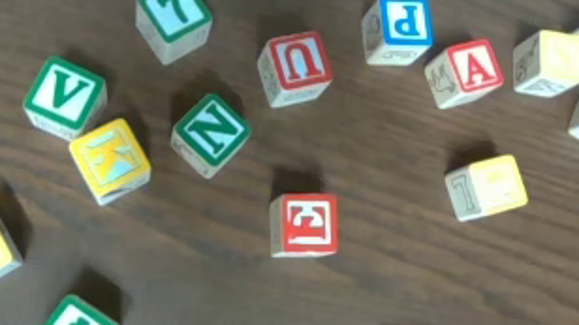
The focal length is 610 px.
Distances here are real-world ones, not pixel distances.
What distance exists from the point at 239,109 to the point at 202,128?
4.4cm

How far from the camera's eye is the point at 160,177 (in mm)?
328

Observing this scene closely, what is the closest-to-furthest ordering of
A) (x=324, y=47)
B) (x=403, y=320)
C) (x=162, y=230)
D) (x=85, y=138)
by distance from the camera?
1. (x=85, y=138)
2. (x=162, y=230)
3. (x=403, y=320)
4. (x=324, y=47)

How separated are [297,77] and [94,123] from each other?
11.1cm

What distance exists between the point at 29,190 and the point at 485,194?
0.24 meters

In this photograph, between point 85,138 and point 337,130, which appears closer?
point 85,138

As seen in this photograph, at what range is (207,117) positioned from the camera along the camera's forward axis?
311 mm

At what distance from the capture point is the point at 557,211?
38.3cm

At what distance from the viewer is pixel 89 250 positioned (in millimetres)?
311

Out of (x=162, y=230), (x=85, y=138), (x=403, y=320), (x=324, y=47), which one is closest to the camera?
(x=85, y=138)

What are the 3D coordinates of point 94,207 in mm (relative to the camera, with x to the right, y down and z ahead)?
(-102, 24, 317)

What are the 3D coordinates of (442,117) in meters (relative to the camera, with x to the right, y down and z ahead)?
(0.094, -0.028, 0.378)

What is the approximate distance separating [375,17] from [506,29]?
104 millimetres

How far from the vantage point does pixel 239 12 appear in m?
0.36

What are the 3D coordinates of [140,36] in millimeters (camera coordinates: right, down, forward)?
(-84, -71, 343)

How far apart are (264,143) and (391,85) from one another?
3.51 inches

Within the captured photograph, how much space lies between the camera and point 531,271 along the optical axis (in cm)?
37.0

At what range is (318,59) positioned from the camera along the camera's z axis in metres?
0.33

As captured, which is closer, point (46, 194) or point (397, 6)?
point (46, 194)

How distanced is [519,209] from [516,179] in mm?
39

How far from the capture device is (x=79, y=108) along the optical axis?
296mm

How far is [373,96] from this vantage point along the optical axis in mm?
370

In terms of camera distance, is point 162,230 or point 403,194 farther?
point 403,194
